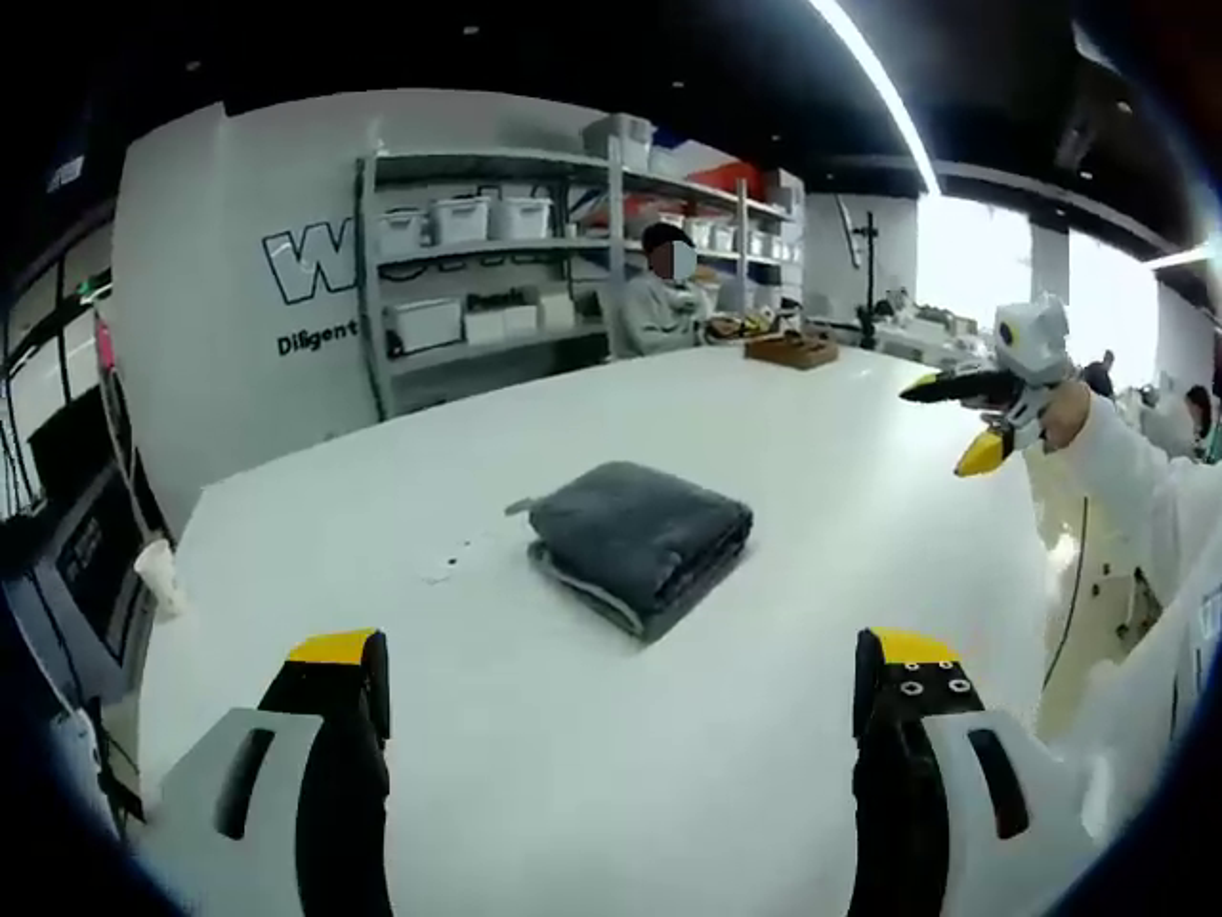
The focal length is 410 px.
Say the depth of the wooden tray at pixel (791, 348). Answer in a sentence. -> The camera is separated from the wooden tray at pixel (791, 348) by 1.231 metres.
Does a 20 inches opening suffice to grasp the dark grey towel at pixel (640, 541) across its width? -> Yes
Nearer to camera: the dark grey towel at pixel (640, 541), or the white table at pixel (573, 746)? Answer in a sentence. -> Comparing how far the dark grey towel at pixel (640, 541) and the white table at pixel (573, 746) are from the camera, the nearer is the white table.
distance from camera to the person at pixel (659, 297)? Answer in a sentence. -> The camera is separated from the person at pixel (659, 297) by 1.650 metres.
